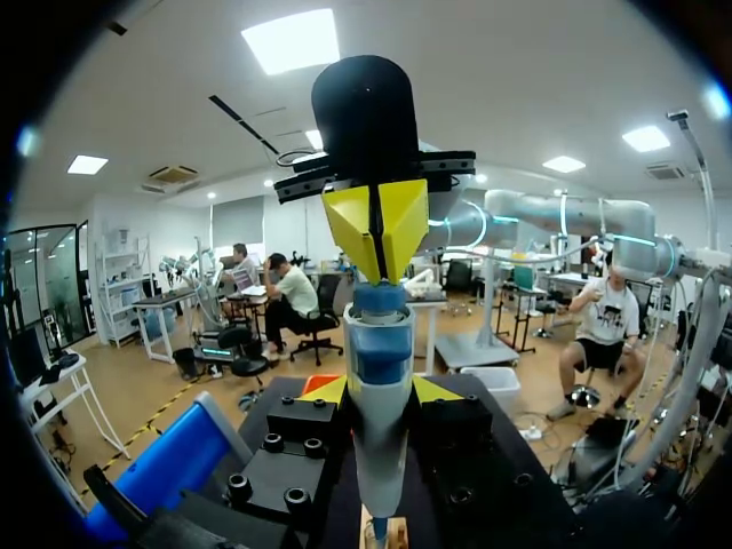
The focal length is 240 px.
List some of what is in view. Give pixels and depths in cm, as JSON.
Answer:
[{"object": "pipette", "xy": [379, 429], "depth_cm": 7.8}]

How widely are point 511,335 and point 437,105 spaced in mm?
2920

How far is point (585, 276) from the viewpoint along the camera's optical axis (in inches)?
95.11

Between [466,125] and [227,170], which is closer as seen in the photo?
[466,125]

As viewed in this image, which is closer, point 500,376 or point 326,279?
point 500,376

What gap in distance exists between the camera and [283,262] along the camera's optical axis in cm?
231.1

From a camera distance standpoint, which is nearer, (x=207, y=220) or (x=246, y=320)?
(x=246, y=320)

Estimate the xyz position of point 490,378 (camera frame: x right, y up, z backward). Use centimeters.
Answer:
(86.9, -71.0, -163.3)

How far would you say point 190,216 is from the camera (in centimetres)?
444.6

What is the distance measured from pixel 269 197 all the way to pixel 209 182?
1.86 meters

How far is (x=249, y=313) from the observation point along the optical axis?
9.820ft

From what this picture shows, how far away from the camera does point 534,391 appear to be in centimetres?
161.4

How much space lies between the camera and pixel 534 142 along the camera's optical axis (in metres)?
2.38

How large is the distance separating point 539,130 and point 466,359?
9.340 ft

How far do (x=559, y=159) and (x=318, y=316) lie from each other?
13.660 feet

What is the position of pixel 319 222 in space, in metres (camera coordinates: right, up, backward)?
(-1.270, 1.402, -5.144)

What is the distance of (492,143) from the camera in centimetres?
272.7

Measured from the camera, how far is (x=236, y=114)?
1.66 m
